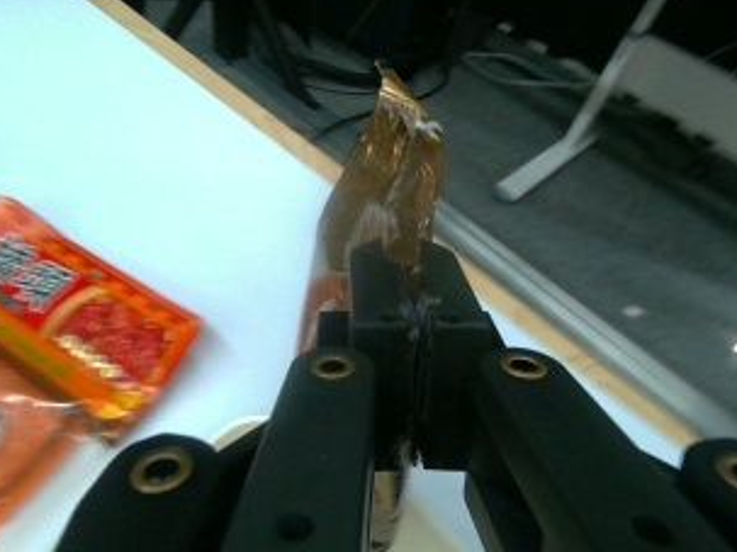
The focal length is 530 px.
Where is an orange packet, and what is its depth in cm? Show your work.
Location: (66, 317)
Opposite edges: (14, 360), (93, 255)
Span in pixels = √((93 - 14)² + (360 - 255)²) = 131 px
Actual span ≈ 8.3 cm
Depth = focal length · actual span / span in pixels = 530 · 8.3 / 131 = 33.6 cm
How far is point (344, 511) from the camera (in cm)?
5.0
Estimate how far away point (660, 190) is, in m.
1.59
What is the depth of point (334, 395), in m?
0.07
